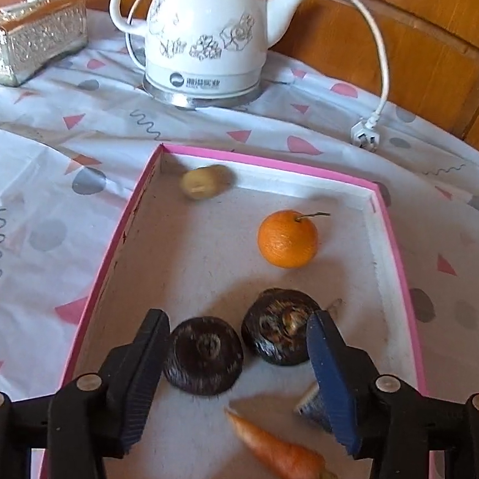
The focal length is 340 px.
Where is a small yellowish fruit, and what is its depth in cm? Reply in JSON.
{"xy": [204, 182], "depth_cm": 25.7}
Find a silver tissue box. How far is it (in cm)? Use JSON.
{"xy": [28, 35], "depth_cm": 34.4}
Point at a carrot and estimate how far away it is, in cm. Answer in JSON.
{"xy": [276, 448], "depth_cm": 13.9}
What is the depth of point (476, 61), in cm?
32.3
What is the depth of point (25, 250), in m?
0.211
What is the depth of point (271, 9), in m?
0.320
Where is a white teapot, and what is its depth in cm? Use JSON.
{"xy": [210, 27], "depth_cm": 30.0}
